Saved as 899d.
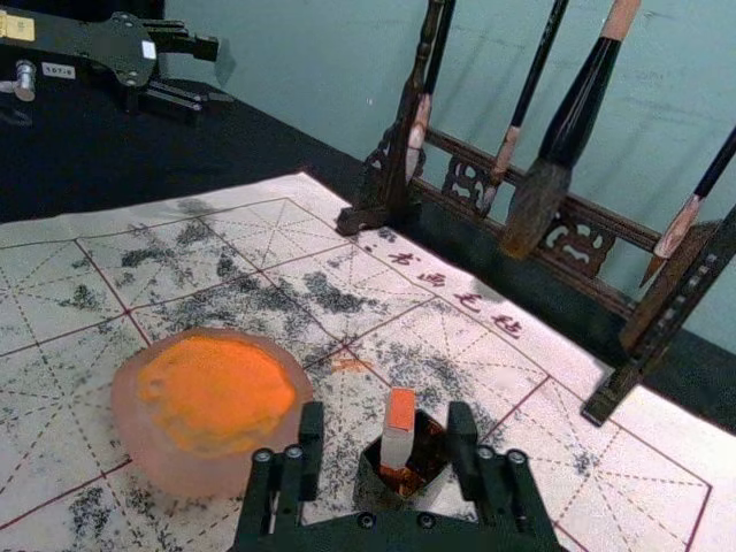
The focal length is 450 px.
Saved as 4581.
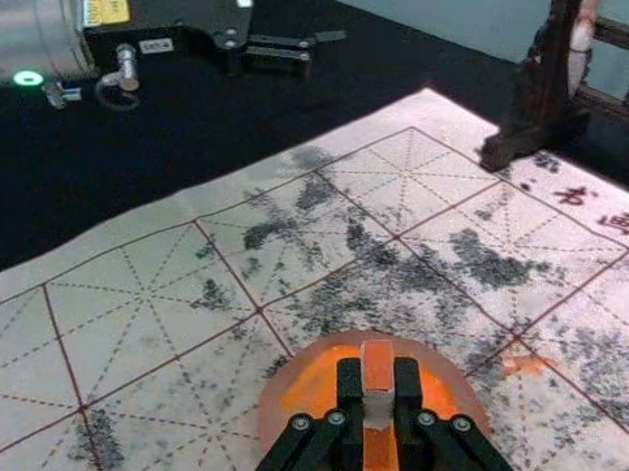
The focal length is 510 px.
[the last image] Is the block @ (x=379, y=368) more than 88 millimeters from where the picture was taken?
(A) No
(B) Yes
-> B
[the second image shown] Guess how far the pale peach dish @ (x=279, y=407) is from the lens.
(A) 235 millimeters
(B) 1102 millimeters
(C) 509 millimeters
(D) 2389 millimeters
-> A
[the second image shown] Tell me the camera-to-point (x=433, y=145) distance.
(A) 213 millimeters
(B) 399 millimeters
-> B
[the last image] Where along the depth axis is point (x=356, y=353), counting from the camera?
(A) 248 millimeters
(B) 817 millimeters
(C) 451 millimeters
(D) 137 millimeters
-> A
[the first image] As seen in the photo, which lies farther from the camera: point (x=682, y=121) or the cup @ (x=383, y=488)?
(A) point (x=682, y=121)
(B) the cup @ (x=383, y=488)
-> A
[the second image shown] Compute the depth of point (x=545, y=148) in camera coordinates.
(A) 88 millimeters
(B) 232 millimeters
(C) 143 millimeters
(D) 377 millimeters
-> D
